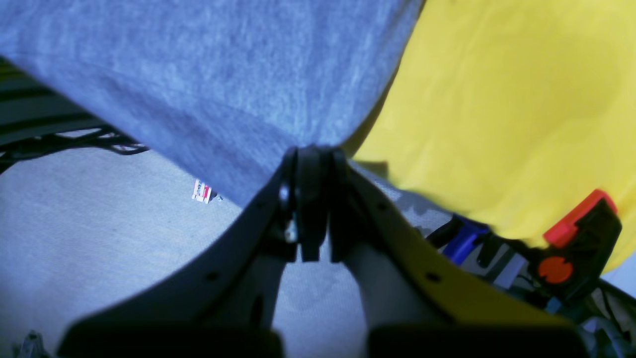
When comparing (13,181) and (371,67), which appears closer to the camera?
(371,67)

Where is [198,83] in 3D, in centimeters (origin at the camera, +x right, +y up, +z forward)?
(-7.5, 6.0, 17.0)

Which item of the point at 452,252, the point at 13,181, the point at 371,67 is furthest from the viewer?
the point at 13,181

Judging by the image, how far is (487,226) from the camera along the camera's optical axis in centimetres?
22.1

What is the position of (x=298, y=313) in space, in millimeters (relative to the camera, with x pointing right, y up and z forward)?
(-87, -579, 1175)

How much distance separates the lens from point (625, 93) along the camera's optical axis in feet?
0.612

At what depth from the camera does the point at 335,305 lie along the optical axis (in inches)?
45.83

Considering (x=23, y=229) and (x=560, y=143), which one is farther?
(x=23, y=229)

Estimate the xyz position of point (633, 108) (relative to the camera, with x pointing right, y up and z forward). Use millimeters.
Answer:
(225, 50, 189)

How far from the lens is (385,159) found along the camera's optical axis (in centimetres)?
20.5

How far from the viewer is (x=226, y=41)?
16.4cm

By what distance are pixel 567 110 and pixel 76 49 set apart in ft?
1.127

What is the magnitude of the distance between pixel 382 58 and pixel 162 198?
114.3cm

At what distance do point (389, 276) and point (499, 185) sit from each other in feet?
0.623

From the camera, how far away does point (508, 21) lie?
17.5 centimetres

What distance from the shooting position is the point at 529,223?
20.8cm

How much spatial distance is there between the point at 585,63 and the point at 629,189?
0.349ft

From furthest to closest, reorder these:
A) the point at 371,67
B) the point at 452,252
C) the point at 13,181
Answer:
the point at 13,181, the point at 452,252, the point at 371,67

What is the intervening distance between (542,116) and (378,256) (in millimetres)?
202

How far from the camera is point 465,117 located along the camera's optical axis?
0.640ft

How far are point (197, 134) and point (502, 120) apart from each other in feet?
0.693

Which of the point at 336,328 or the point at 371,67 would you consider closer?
the point at 371,67

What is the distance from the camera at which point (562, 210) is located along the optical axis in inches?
8.04
